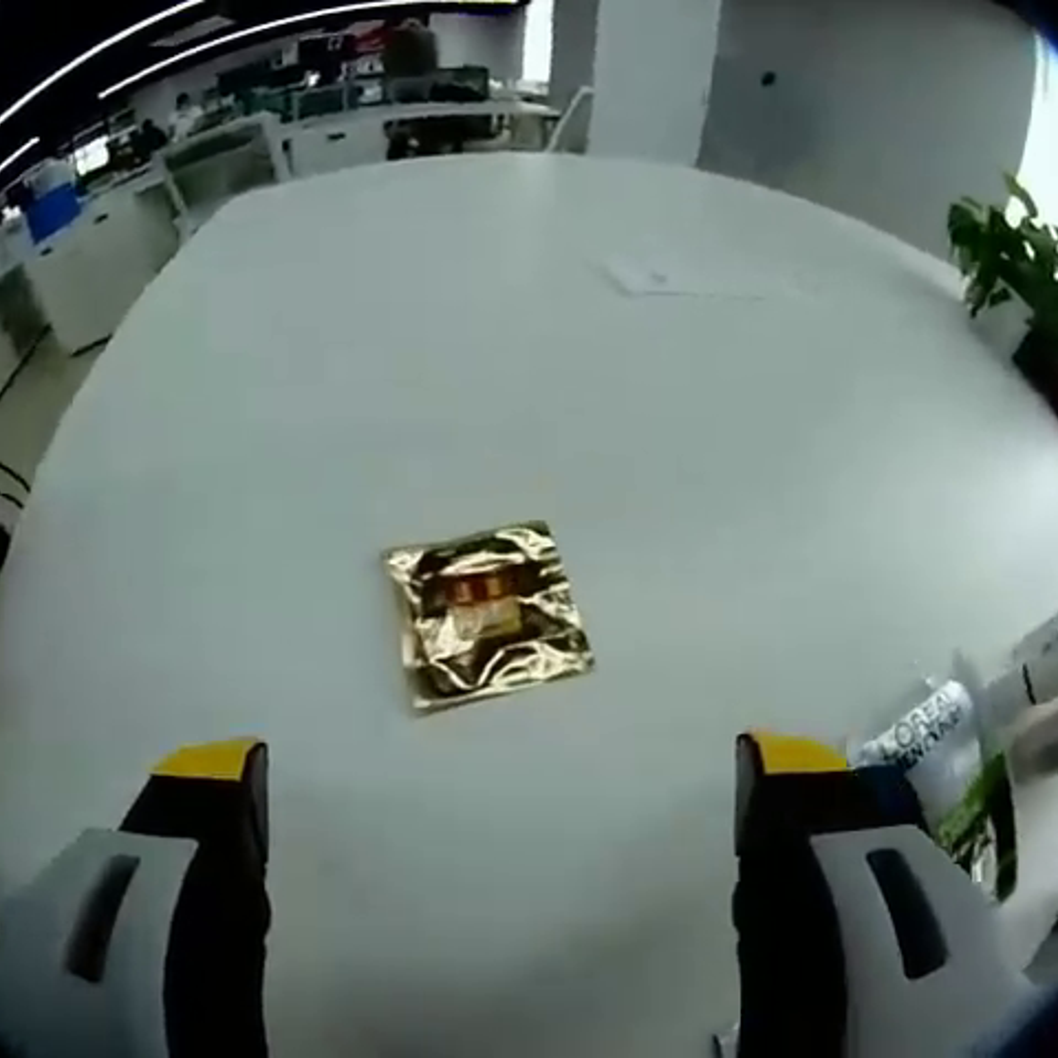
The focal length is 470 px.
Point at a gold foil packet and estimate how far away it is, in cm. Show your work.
Position in the image: (486, 596)
Opposite edges: (403, 631), (568, 593)
Span in pixels = sqrt((568 - 403)^2 + (631 - 593)^2) = 169 px
True span ≈ 6.2 cm
Distance from the camera = focal length * true span / span in pixels = 470 * 6.2 / 169 = 17.2 cm
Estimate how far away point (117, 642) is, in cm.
14.9
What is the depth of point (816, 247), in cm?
47.0
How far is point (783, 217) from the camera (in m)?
0.55
